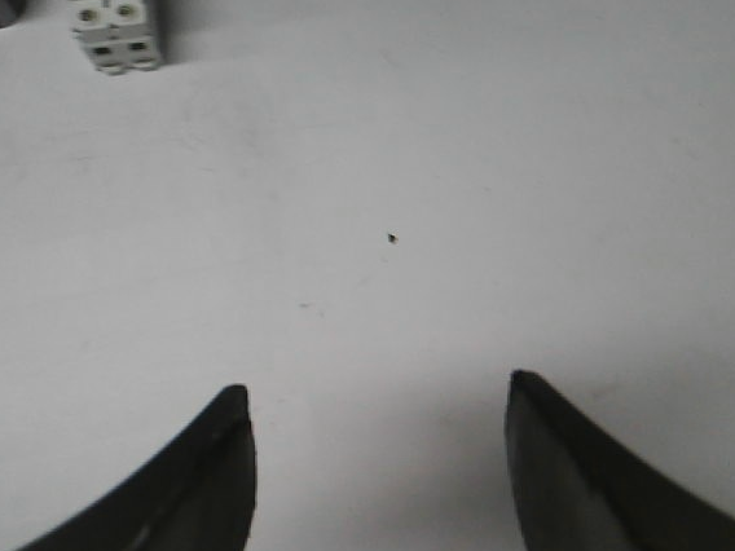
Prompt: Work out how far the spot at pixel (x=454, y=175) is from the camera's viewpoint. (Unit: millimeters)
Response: 352 mm

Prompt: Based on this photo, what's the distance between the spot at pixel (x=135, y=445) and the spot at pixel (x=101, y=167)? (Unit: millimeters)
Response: 144 mm

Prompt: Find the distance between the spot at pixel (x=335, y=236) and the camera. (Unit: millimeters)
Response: 339 mm

